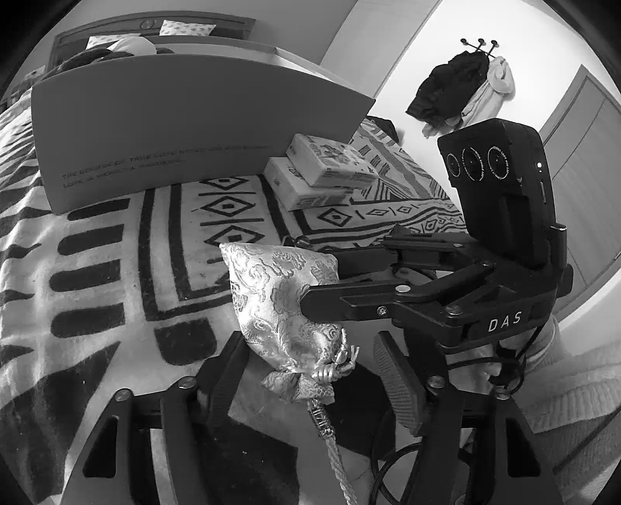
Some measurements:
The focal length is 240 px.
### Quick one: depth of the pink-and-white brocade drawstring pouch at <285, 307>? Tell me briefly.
Looks like 11.3 centimetres.

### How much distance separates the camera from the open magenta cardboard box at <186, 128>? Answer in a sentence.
I'd estimate 12.4 centimetres.

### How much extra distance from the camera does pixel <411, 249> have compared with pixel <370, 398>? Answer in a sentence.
It's 3.0 centimetres deeper.

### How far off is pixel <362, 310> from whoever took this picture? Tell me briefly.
10.6 centimetres from the camera.

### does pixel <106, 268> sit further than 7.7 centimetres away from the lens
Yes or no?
Yes.

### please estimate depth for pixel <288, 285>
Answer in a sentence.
Its depth is about 11.5 centimetres.

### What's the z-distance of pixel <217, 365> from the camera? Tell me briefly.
Somewhere near 8.4 centimetres.

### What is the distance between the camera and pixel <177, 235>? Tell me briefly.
Around 13.8 centimetres.

